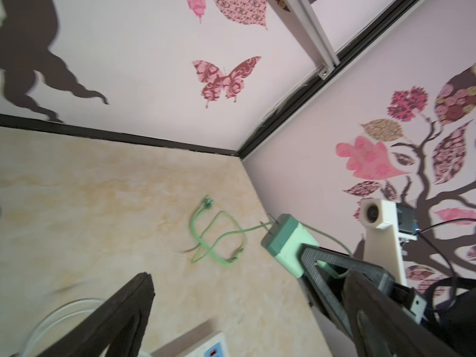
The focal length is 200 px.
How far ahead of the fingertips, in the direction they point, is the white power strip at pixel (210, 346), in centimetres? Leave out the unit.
10.5

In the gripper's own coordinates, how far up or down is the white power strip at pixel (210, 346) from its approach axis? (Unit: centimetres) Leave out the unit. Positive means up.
-28.8

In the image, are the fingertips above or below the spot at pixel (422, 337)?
above

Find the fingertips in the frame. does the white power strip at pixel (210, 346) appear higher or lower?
lower

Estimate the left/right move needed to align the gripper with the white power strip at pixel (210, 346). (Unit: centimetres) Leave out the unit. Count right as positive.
-5.5

